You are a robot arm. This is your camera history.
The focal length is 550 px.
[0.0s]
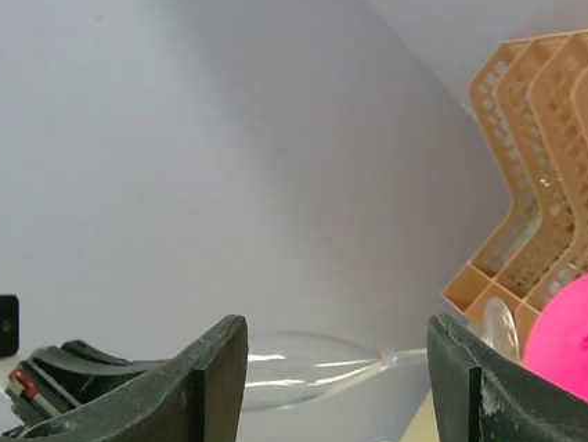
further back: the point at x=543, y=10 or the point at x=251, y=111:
The point at x=251, y=111
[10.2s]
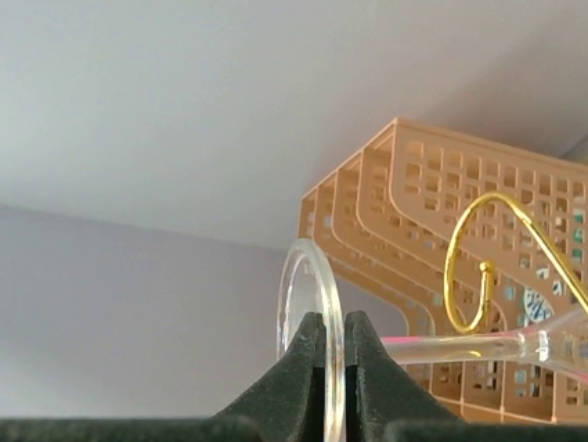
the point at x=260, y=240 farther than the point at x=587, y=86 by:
33.0 centimeters
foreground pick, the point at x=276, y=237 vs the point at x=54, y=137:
The point at x=54, y=137
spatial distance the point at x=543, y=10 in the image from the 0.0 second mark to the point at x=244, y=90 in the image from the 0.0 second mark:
40.9 centimeters
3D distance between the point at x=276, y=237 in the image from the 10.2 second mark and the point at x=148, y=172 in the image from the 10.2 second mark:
23.7 centimeters
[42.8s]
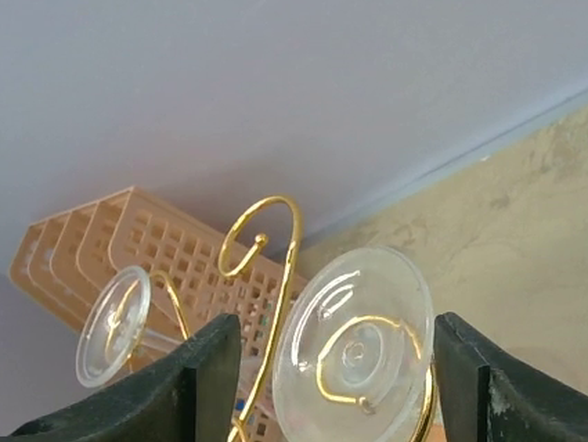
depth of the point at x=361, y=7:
52.0 centimeters
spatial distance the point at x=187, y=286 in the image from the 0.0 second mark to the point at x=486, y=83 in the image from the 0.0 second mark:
50.4 centimeters
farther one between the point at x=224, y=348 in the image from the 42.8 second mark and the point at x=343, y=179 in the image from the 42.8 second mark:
The point at x=343, y=179 in the image from the 42.8 second mark
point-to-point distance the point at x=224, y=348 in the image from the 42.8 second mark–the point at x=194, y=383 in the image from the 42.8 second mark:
2.6 centimeters
